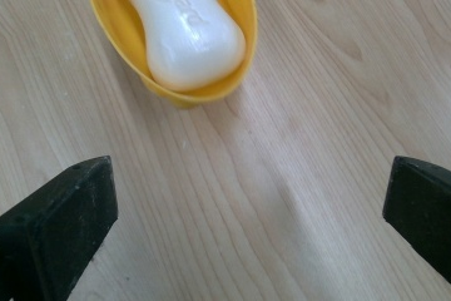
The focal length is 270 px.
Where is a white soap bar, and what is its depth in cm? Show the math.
Pixel: (193, 34)
Edges: (146, 49), (237, 25)
Apparent size = √((237 − 146)² + (49 − 25)²) = 94 px
Actual size ≈ 4.6 cm
Distance = focal length × actual size / apparent size = 270 × 4.6 / 94 = 13.2 cm
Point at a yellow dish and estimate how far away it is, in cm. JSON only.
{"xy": [118, 16], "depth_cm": 14.8}
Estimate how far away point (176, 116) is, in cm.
18.0
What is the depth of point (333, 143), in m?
0.176
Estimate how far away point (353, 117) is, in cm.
17.9
